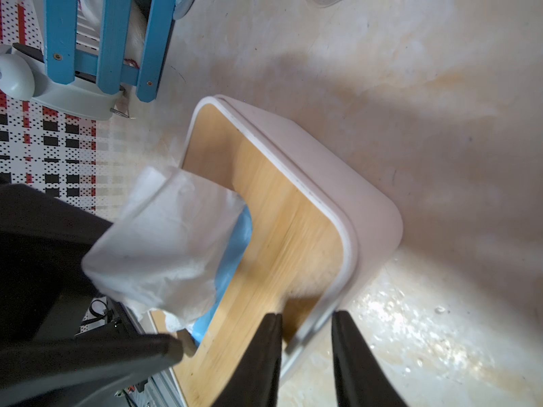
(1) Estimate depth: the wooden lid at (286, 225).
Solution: 3.8 inches.
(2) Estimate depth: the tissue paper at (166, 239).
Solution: 3.9 inches.
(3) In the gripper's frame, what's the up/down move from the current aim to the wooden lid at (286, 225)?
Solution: Up: 1.4 inches.
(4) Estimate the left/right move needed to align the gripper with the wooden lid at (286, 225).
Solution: Left: 0.3 inches.
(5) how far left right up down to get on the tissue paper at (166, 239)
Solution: Left: 2.4 inches / up: 1.1 inches.
